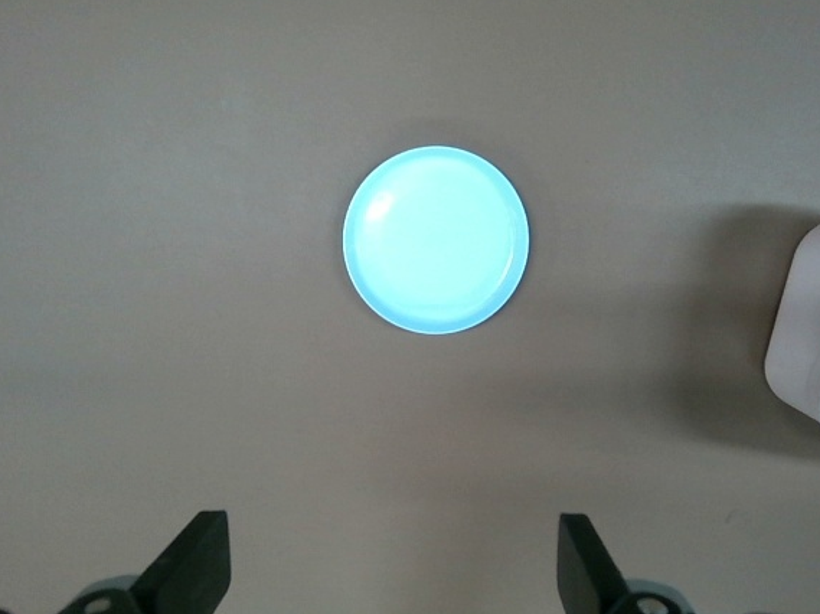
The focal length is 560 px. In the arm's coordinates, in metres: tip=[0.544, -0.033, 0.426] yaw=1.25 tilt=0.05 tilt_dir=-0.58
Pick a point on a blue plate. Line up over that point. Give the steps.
Blue plate: pixel (434, 225)
Going straight down, the gripper lands at: (424, 337)
Error right in the image: about 0.014 m
Error up in the image: about 0.116 m
Image right, in the arm's axes = (cos(yaw), sin(yaw)) = (cos(1.25), sin(1.25)) = (0.315, 0.949)
Image up, in the arm's axes = (-sin(yaw), cos(yaw)) = (-0.949, 0.315)
Move = error right * image right + error up * image up = 0.014 * (0.315, 0.949) + 0.116 * (-0.949, 0.315) = (-0.106, 0.050) m
Goal = tip + move = (0.544, -0.033) + (-0.106, 0.050) = (0.438, 0.017) m
Distance to move = sqrt((-0.106)^2 + 0.050^2) = 0.117 m
Lined up before the move (within 0.02 m)? 0.117 >= 0.02, so no
